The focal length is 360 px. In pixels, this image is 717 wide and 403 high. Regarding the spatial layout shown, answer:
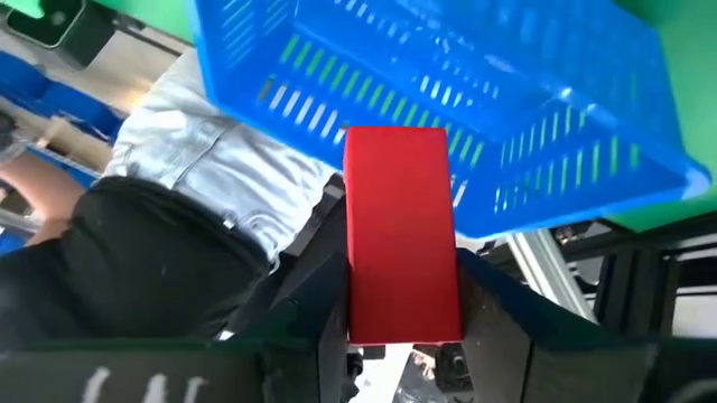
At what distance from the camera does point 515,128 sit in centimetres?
18.3

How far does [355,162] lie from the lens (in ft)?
0.322

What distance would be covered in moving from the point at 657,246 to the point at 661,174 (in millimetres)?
140

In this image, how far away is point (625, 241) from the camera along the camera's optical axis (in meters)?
0.227

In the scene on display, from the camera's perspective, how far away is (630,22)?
115 mm

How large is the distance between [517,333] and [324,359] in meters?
0.035

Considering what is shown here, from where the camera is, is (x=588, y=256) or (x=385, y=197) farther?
(x=588, y=256)

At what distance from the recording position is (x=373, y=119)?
0.183 meters

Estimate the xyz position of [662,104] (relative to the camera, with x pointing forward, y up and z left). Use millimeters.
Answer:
(103, 29, -87)

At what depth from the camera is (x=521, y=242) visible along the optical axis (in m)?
0.227

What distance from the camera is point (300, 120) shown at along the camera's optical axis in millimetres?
175

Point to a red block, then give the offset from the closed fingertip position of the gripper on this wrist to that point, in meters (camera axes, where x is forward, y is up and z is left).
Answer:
(400,246), offset (-0.016, 0.008, 0.000)

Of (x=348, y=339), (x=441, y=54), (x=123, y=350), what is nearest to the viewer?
(x=123, y=350)

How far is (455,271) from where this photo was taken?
0.305 ft

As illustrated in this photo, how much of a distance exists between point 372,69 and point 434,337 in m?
0.139

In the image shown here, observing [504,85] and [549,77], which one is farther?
[504,85]

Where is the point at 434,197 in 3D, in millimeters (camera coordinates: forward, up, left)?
(97, 2, -20)

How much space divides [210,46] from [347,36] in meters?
0.068
